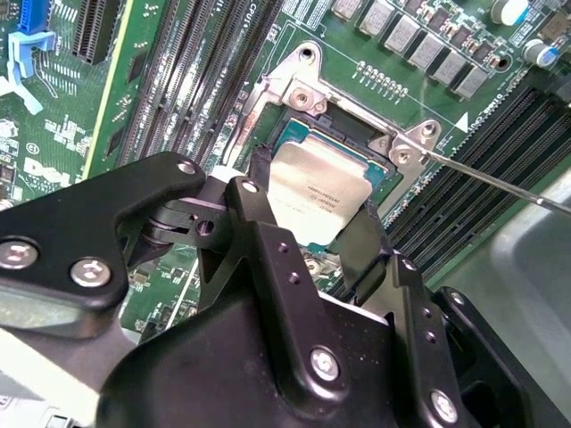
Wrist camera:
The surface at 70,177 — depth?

About 15.5 centimetres

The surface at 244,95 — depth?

About 13.2 centimetres

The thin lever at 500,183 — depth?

About 10.6 centimetres

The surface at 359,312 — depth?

About 9.3 centimetres

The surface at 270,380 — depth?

About 6.3 centimetres

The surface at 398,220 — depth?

About 16.3 centimetres

